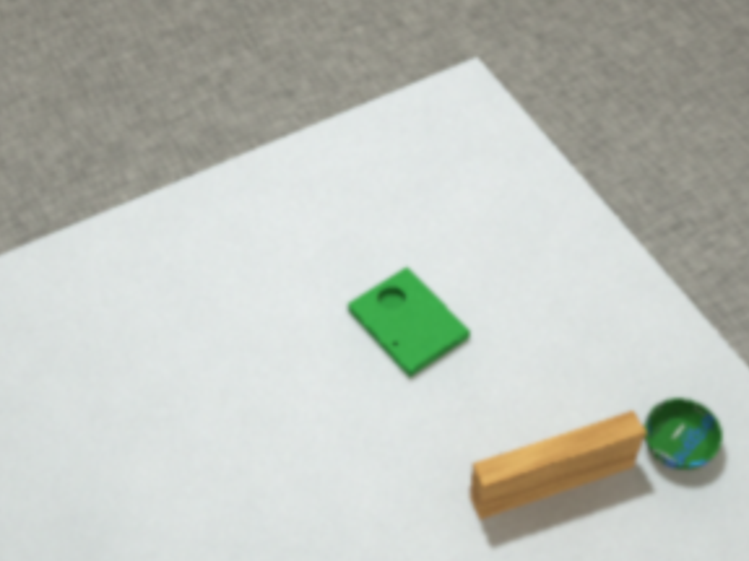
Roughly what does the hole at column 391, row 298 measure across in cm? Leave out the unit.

2.7

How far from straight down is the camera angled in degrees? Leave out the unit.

36

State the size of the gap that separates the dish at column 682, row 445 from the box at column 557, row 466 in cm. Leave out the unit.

1.3

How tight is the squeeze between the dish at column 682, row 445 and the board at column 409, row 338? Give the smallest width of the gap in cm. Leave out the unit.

17.6

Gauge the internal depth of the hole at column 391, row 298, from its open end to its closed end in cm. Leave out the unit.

1.2

